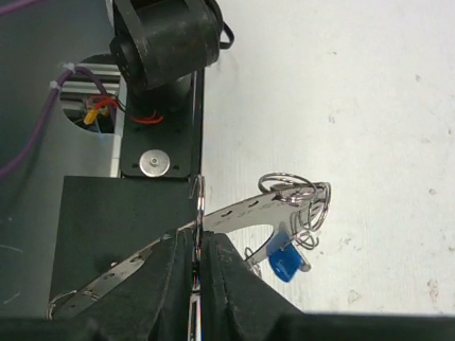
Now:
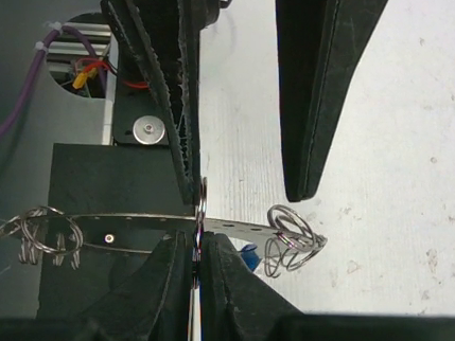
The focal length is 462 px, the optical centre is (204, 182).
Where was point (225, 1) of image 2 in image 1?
[227, 42]
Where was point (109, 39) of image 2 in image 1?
[119, 79]
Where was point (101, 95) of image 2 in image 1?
[110, 131]
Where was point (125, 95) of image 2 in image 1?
[133, 131]
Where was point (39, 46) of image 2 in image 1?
[53, 84]
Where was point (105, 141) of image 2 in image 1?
[113, 173]
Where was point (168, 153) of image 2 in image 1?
[172, 184]
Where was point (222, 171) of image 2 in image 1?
[224, 202]
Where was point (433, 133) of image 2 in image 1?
[431, 166]
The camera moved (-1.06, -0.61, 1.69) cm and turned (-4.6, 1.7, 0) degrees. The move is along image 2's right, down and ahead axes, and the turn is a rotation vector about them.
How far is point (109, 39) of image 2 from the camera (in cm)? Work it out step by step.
In image 1: (119, 79)
Lens distortion: small
With the camera's turn undone = (119, 79) rotated by (4.6, -1.7, 0) degrees = (103, 39)
Shift in x = 103 - 109 = -6 px, too small to triangulate
Depth ≈ 45.8 cm
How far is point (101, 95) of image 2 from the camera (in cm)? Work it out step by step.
In image 1: (110, 131)
Lens distortion: small
With the camera's turn undone = (110, 131) rotated by (4.6, -1.7, 0) degrees = (94, 93)
Shift in x = 94 - 101 = -7 px, too small to triangulate
Depth ≈ 44.5 cm
